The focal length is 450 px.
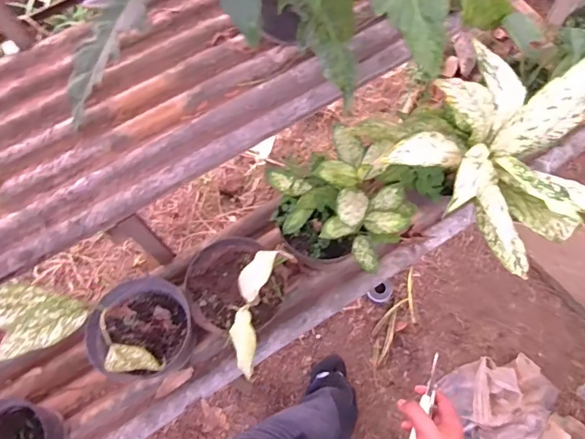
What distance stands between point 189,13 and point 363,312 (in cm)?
105.2

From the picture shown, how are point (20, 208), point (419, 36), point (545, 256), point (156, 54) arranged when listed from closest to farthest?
point (419, 36) → point (20, 208) → point (156, 54) → point (545, 256)

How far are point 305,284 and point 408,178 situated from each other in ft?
1.20

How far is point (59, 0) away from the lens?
171.5cm

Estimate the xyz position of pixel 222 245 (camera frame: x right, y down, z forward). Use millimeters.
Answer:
(-160, 61, 1068)

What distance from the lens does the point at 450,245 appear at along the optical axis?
162.2 cm

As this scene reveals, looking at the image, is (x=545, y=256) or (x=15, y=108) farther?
(x=545, y=256)

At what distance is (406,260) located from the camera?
1.17 m

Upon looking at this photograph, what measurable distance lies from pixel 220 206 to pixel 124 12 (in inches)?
35.44

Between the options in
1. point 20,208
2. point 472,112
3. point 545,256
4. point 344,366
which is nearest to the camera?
point 472,112

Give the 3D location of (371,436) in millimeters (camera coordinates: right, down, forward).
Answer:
(252, 694, 1405)

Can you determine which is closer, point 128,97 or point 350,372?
point 128,97

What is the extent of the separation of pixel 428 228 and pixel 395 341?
18.91 inches

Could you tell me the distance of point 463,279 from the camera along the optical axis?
1.59m

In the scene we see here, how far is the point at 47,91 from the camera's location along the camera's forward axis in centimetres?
107.3

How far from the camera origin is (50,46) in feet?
3.60

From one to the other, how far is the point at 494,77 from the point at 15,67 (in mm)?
1014

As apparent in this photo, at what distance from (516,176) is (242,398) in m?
1.12

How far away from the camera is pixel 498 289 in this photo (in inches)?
62.62

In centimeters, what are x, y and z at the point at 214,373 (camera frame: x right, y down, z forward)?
(-18.7, 37.5, 109.7)

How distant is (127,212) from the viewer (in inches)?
38.58

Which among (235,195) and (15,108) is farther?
(235,195)

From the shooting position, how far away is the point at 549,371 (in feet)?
4.93
